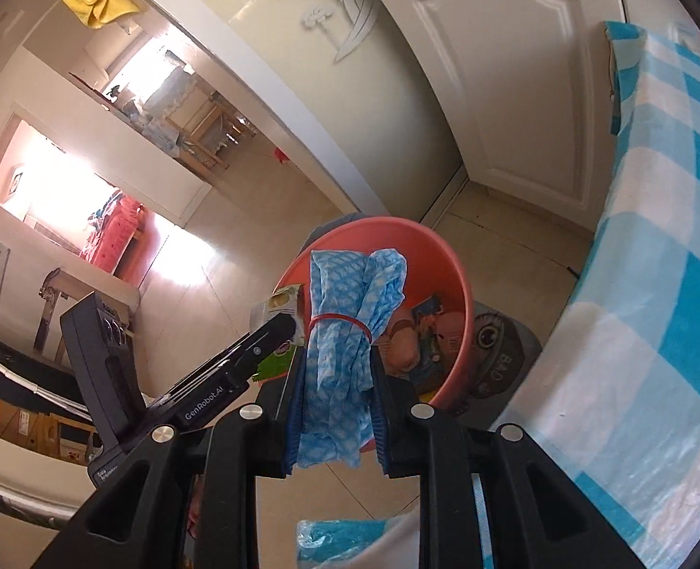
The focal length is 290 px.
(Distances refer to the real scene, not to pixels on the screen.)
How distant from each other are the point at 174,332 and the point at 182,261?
1.973 ft

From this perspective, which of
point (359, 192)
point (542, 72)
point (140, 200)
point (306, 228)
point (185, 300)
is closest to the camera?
point (542, 72)

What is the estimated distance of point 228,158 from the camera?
7.393ft

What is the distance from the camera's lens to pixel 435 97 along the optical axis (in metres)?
0.622

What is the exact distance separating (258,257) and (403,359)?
1083 mm

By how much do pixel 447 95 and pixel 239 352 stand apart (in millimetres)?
599

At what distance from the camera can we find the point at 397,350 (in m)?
0.373

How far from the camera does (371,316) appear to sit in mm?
118

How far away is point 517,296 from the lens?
0.641 metres

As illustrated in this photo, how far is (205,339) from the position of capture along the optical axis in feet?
4.217

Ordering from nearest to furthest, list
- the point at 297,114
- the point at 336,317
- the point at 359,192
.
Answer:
the point at 336,317 < the point at 297,114 < the point at 359,192

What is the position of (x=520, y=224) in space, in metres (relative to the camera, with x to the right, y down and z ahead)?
(0.467, -0.162, 0.696)

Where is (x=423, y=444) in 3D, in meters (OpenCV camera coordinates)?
(0.019, 0.040, 0.065)

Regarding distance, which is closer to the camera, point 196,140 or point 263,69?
point 263,69

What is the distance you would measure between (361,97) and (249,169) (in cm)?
157.0

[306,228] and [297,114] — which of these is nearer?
[297,114]

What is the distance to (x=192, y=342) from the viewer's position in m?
1.343

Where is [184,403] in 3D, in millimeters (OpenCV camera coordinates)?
(-82, 59, 121)

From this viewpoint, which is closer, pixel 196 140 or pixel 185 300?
pixel 185 300

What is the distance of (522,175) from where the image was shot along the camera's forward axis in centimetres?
54.9

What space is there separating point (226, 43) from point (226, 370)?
44.8cm

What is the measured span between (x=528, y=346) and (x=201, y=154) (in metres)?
2.634

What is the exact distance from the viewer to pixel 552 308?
1.895 ft
